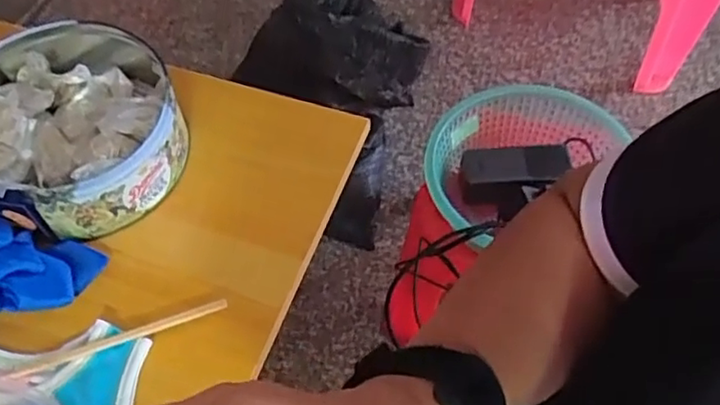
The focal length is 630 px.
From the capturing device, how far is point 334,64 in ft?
3.179

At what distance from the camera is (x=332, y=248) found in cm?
104.2

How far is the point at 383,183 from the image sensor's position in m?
1.082

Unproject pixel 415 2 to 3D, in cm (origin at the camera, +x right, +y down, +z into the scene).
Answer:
(11.6, -42.2, 136.9)

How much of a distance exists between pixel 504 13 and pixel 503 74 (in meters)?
0.145

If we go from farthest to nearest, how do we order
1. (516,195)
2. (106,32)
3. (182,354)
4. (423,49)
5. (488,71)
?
(488,71)
(423,49)
(516,195)
(106,32)
(182,354)

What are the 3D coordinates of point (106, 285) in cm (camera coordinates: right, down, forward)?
(-20.5, 6.7, 49.8)

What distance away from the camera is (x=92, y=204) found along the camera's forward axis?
0.494 metres

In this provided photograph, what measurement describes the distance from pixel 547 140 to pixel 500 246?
0.491m

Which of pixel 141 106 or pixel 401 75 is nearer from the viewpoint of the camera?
pixel 141 106

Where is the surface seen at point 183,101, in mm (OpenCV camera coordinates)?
(-165, -94, 589)

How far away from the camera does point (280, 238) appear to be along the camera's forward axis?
20.66 inches

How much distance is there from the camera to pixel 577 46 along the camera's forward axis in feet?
4.138

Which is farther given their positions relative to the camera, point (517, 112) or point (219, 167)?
point (517, 112)

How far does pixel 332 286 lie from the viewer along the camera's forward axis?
101.1 cm

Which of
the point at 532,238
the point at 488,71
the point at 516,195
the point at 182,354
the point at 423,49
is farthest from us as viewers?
the point at 488,71

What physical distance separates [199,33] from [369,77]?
0.503m

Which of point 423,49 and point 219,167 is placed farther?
point 423,49

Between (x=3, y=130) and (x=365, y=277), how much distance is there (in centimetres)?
61.9

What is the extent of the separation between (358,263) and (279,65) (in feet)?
1.103

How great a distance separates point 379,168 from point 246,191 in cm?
53.1

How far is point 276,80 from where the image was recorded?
38.75 inches

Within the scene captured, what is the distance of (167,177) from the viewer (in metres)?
0.535
